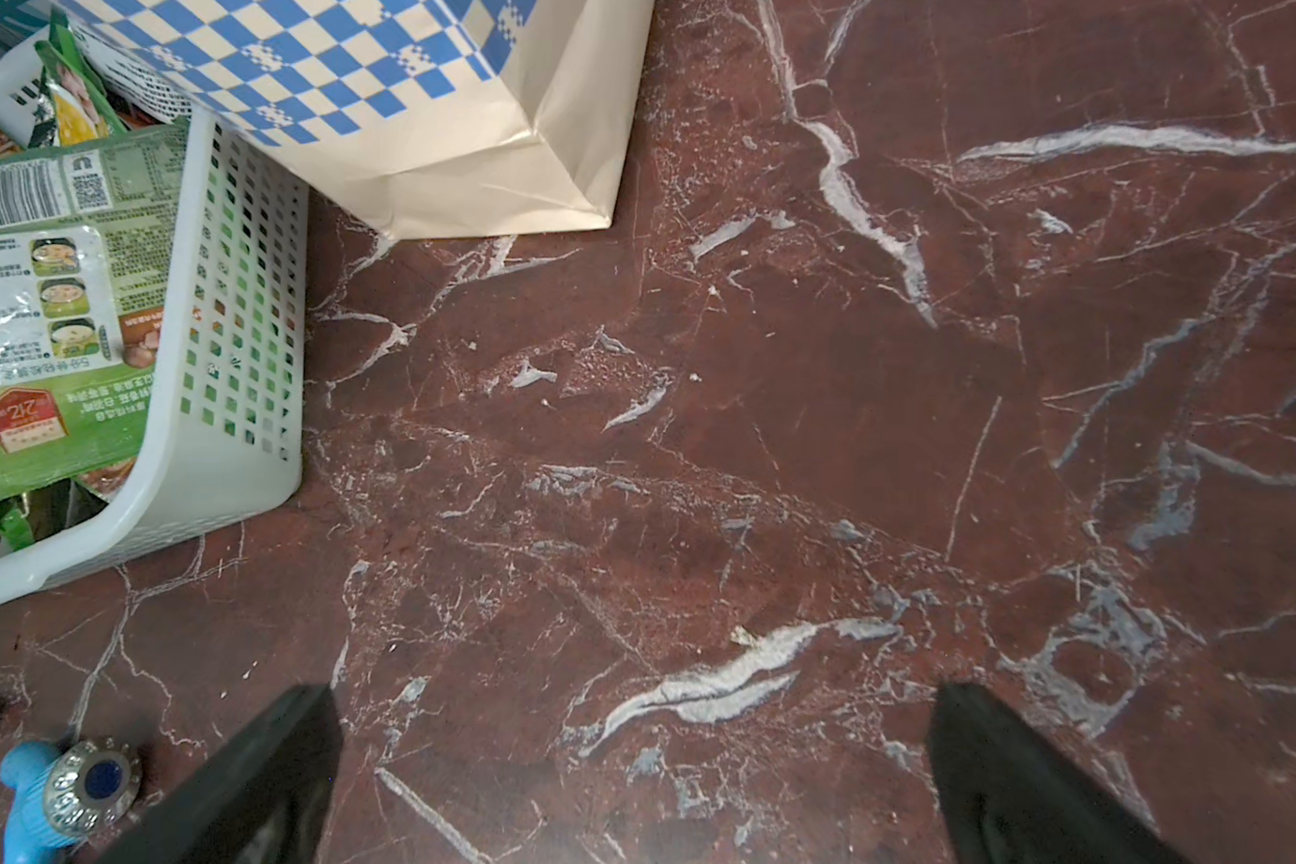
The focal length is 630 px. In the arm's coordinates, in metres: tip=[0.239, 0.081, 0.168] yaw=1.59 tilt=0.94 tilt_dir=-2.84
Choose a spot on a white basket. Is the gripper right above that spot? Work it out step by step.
White basket: at (230, 385)
Going straight down, the gripper lands at: (784, 686)
Offset right in the image ≈ -0.237 m
Offset up in the image ≈ 0.115 m
Image right, in the arm's axes = (cos(yaw), sin(yaw)) = (cos(1.59), sin(1.59)) = (-0.019, 1.000)
Image up, in the arm's axes = (-sin(yaw), cos(yaw)) = (-1.000, -0.019)
Move = offset right · image right + offset up · image up = -0.237 · (-0.019, 1.000) + 0.115 · (-1.000, -0.019) = (-0.110, -0.239) m
New position = tip + move = (0.239, 0.081) + (-0.110, -0.239) = (0.129, -0.158) m
Distance to move = √((-0.110)² + (-0.239)²) = 0.263 m
Lined up (within 0.02 m)? 0.263 ≥ 0.02, so no
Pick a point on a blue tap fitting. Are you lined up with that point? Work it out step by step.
Blue tap fitting: at (34, 816)
Going straight down, the gripper lands at: (784, 686)
Offset right in the image ≈ -0.337 m
Offset up in the image ≈ -0.058 m
Image right, in the arm's axes = (cos(yaw), sin(yaw)) = (cos(1.59), sin(1.59)) = (-0.019, 1.000)
Image up, in the arm's axes = (-sin(yaw), cos(yaw)) = (-1.000, -0.019)
Move = offset right · image right + offset up · image up = -0.337 · (-0.019, 1.000) + (-0.058) · (-1.000, -0.019) = (0.064, -0.336) m
New position = tip + move = (0.239, 0.081) + (0.064, -0.336) = (0.303, -0.255) m
Distance to move = √(0.064² + (-0.336)²) = 0.342 m
Lined up (within 0.02 m)? 0.342 ≥ 0.02, so no
